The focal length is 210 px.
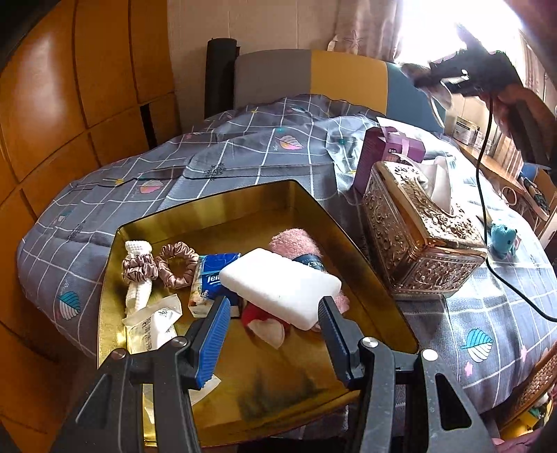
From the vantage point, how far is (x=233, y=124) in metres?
0.625

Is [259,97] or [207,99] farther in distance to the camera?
[207,99]

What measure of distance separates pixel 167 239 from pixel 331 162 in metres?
0.348

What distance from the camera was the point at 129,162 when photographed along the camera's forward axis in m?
0.561

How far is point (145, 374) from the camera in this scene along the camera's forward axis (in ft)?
0.200

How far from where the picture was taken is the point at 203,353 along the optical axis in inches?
3.03

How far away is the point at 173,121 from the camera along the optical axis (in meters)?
1.141

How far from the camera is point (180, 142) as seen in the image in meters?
0.601

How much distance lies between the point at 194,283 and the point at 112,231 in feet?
0.863

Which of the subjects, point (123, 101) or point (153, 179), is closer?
point (153, 179)

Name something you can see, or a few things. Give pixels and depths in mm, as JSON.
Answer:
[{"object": "gold tray", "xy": [285, 383], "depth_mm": 170}, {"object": "white sponge", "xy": [278, 287], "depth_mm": 172}]

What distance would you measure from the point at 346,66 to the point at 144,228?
108.7cm

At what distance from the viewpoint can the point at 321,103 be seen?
0.816 m

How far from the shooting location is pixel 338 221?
315 mm

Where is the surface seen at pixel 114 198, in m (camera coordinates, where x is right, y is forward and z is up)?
(-0.395, 0.416, 0.111)

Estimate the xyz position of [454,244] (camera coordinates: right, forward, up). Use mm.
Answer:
(174, 151, -1)

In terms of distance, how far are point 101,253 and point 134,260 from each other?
153 mm

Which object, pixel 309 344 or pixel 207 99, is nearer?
pixel 309 344
